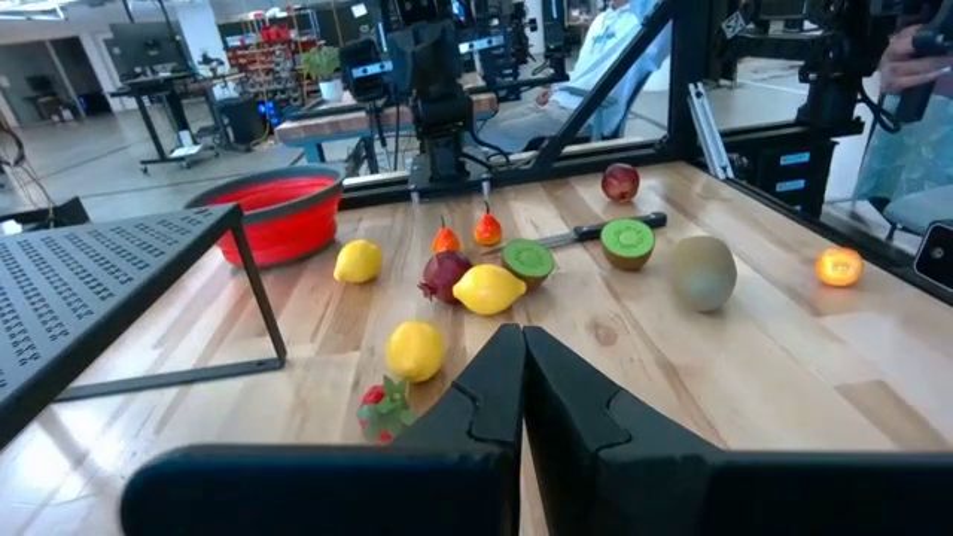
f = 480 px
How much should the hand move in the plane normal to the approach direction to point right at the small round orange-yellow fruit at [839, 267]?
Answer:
11.0 inches right; 2.8 inches down
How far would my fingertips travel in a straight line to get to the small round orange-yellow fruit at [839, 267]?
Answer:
15.5 inches
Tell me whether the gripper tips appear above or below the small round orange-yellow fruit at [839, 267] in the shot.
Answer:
Below
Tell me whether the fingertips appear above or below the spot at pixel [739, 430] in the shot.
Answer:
Above
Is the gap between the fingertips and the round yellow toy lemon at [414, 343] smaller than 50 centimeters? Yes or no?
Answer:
Yes
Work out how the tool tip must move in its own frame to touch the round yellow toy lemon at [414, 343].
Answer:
2.2 inches left; 4.3 inches down; 8.3 inches forward
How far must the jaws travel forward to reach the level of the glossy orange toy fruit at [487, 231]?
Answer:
17.1 inches
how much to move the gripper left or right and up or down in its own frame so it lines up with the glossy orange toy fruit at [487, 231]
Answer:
0.1 inches left; 3.4 inches down
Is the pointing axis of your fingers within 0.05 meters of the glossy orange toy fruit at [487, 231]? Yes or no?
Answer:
No
